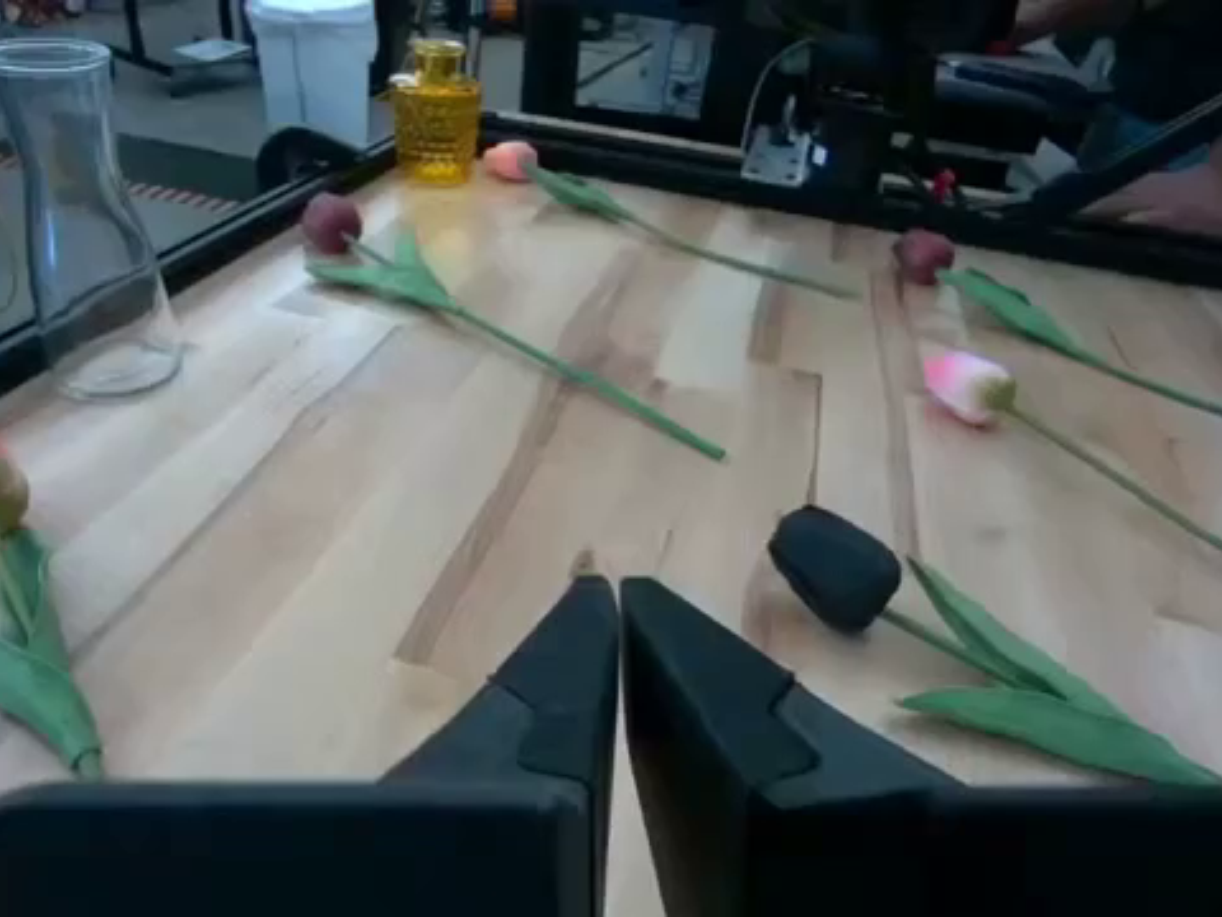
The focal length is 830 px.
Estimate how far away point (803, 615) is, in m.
0.301
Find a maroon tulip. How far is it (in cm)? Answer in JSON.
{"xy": [329, 220], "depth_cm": 51.4}
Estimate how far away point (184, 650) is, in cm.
26.5
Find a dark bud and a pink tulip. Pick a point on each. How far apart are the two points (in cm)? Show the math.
Dark bud: at (833, 561), depth ≈ 28.4 cm
Pink tulip: at (971, 383), depth ≈ 41.1 cm
Offset across the image ≈ 13.6 cm
Depth offset = 41.1 − 28.4 = 12.7 cm
Distance = √(offset across the image² + depth offset²) = √(13.6² + 12.7²) = 18.6 cm
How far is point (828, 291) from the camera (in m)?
0.553
